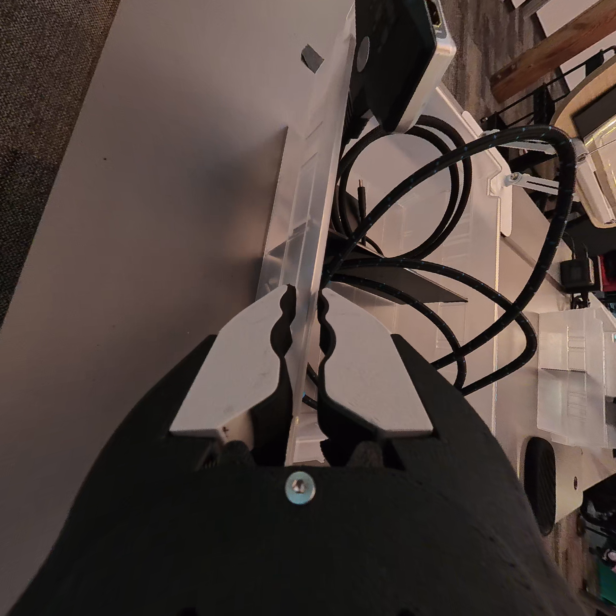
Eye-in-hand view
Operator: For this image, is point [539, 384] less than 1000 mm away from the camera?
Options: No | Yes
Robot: Yes
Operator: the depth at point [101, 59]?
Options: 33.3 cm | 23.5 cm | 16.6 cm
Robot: 16.6 cm
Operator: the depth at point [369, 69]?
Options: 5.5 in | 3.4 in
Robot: 5.5 in
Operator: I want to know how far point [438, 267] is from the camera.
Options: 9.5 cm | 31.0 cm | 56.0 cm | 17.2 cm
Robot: 17.2 cm
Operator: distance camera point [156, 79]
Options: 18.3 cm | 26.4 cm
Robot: 18.3 cm
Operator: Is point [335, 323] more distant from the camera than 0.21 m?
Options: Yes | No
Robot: No
